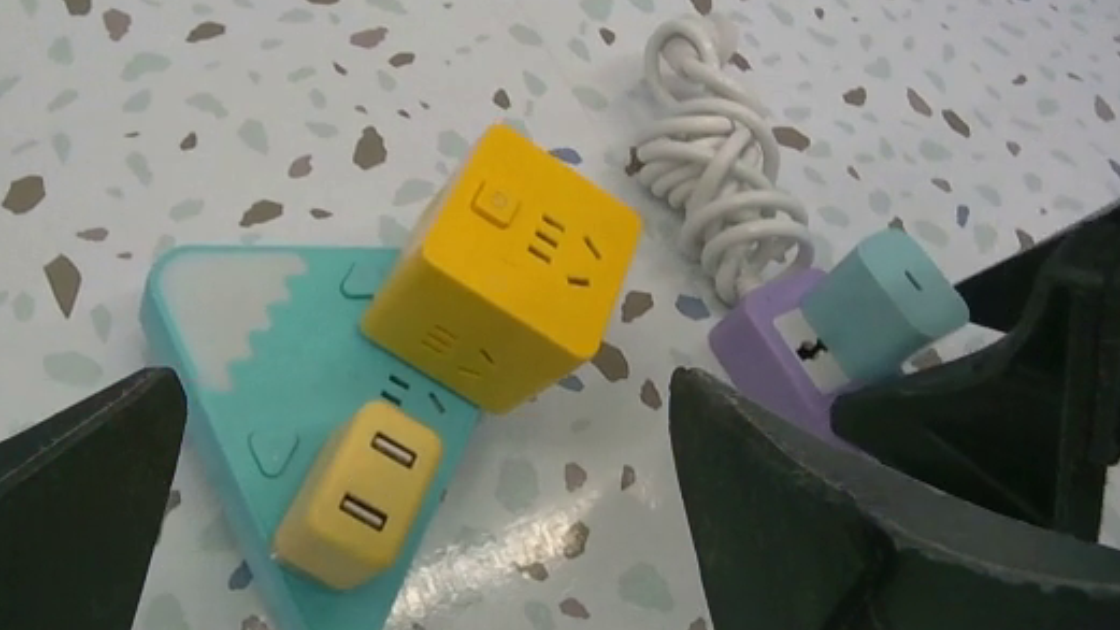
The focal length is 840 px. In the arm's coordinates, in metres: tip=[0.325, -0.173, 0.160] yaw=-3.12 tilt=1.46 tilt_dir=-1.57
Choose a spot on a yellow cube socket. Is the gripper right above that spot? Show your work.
Yellow cube socket: at (497, 265)
Spot straight below the gripper: (383, 517)
Offset right in the image: about 0.027 m
Offset up in the image: about 0.066 m
Image right, in the arm's axes = (cos(yaw), sin(yaw)) = (cos(-3.12), sin(-3.12)) = (-1.000, -0.022)
Image up, in the arm's axes = (-sin(yaw), cos(yaw)) = (0.022, -1.000)
Move = offset right * image right + offset up * image up = 0.027 * (-1.000, -0.022) + 0.066 * (0.022, -1.000) = (-0.026, -0.067) m
Target = tip + move = (0.325, -0.173) + (-0.026, -0.067) = (0.299, -0.240) m
Distance to move = sqrt((-0.026)^2 + (-0.067)^2) = 0.072 m
Lined up (within 0.02 m)? 0.072 >= 0.02, so no
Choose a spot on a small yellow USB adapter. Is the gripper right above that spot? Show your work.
Small yellow USB adapter: at (360, 491)
Spot straight below the gripper: (383, 517)
Offset right in the image: about -0.007 m
Offset up in the image: about 0.005 m
Image right, in the arm's axes = (cos(yaw), sin(yaw)) = (cos(-3.12), sin(-3.12)) = (-1.000, -0.022)
Image up, in the arm's axes = (-sin(yaw), cos(yaw)) = (0.022, -1.000)
Move = offset right * image right + offset up * image up = -0.007 * (-1.000, -0.022) + 0.005 * (0.022, -1.000) = (0.007, -0.005) m
Target = tip + move = (0.325, -0.173) + (0.007, -0.005) = (0.332, -0.178) m
Distance to move = sqrt(0.007^2 + (-0.005)^2) = 0.009 m
Lined up (within 0.02 m)? 0.009 < 0.02, so yes
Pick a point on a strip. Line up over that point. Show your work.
Strip: at (779, 353)
Spot straight below the gripper: (383, 517)
Offset right in the image: about 0.155 m
Offset up in the image: about 0.088 m
Image right, in the arm's axes = (cos(yaw), sin(yaw)) = (cos(-3.12), sin(-3.12)) = (-1.000, -0.022)
Image up, in the arm's axes = (-sin(yaw), cos(yaw)) = (0.022, -1.000)
Move = offset right * image right + offset up * image up = 0.155 * (-1.000, -0.022) + 0.088 * (0.022, -1.000) = (-0.153, -0.091) m
Target = tip + move = (0.325, -0.173) + (-0.153, -0.091) = (0.172, -0.264) m
Distance to move = sqrt((-0.153)^2 + (-0.091)^2) = 0.178 m
Lined up already (within 0.02 m)? 0.178 >= 0.02, so no
